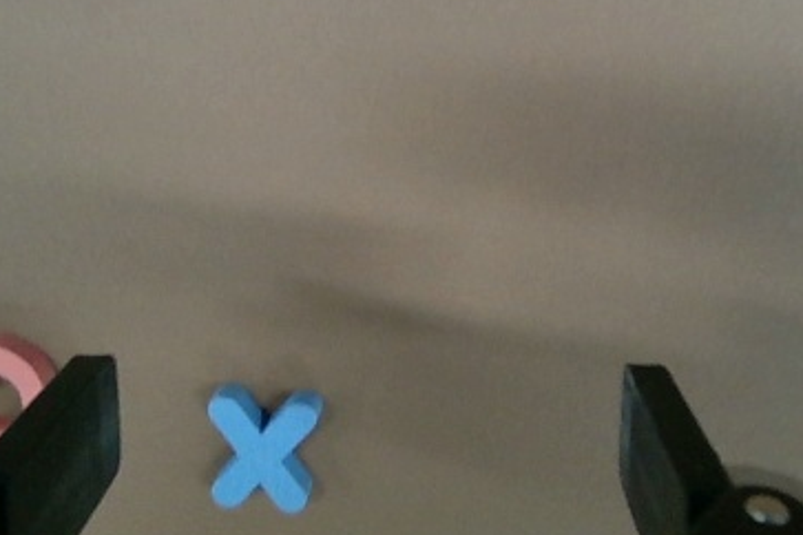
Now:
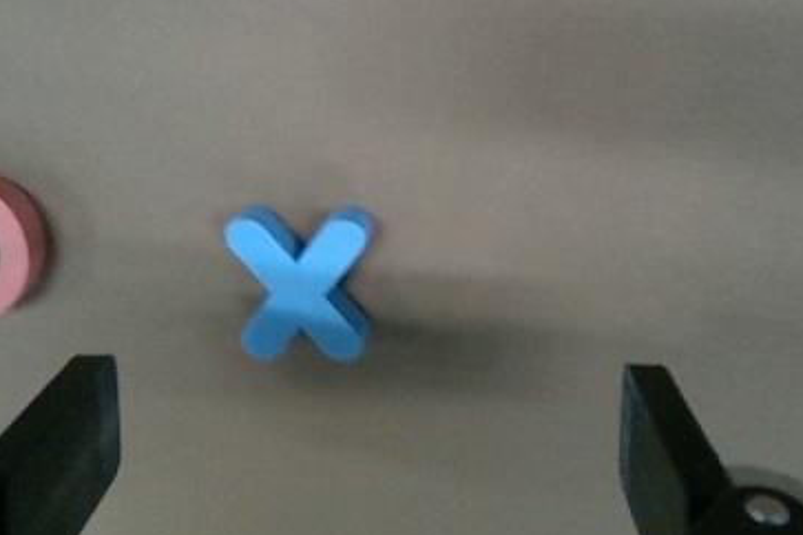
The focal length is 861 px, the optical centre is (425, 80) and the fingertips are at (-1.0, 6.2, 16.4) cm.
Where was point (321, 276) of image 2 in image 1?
[279, 446]
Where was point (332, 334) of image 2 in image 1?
[284, 492]
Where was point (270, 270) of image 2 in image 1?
[240, 438]
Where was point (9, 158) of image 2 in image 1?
[36, 324]
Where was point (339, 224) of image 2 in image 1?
[297, 405]
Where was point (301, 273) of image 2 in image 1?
[264, 442]
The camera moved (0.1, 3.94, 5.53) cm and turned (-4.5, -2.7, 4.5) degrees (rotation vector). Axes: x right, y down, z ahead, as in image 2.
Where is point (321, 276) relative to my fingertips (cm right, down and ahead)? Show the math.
Match in image 1: (279, 446)
Lens distortion: small
With the camera's turn undone = (279, 446) rotated by (4.5, 2.7, -4.5) degrees = (350, 375)
Parallax in y = 375 − 276 = 99 px
Pixels from centre = 375 − 80 = 295 px
Depth = (focal length × move down − pixels from centre × move ahead) ÷ parallax = (861 × 3.94 − 295 × 5.53) ÷ 99 = (3392.34 − 1631.35) ÷ 99 = 1760.99 ÷ 99 = 17.8 cm
Right of the camera = (x − centre x) × depth ÷ focal length = (321 − 425) × 17.8 ÷ 861 = -2.2 cm
Down from the camera = (y − centre y) × depth ÷ focal length = (276 − 80) × 17.8 ÷ 861 = 4.1 cm
From the fingertips = (right, down, depth) − fingertips = (-2.2, 4.1, 17.8) − (-1.0, 6.2, 16.4) = (-1.2, -2.1, 1.4) cm
Would the fingertips close on that exact spot? no
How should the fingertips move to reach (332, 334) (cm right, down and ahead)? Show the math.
Match in image 1: (284, 492)
Lens distortion: small
With the camera's turn undone = (284, 492) rotated by (4.5, 2.7, -4.5) degrees = (358, 417)
Parallax in y = 417 − 334 = 83 px
Pixels from centre = 417 − 80 = 337 px
Depth = (focal length × move down − pixels from centre × move ahead) ÷ parallax = (861 × 3.94 − 337 × 5.53) ÷ 83 = (3392.34 − 1863.61) ÷ 83 = 1528.73 ÷ 83 = 18.4 cm
Right of the camera = (x − centre x) × depth ÷ focal length = (332 − 425) × 18.4 ÷ 861 = -2.0 cm
Down from the camera = (y − centre y) × depth ÷ focal length = (334 − 80) × 18.4 ÷ 861 = 5.4 cm
From the fingertips = (right, down, depth) − fingertips = (-2.0, 5.4, 18.4) − (-1.0, 6.2, 16.4) = (-1.0, -0.8, 2.0) cm
Would the fingertips close on that exact spot? no
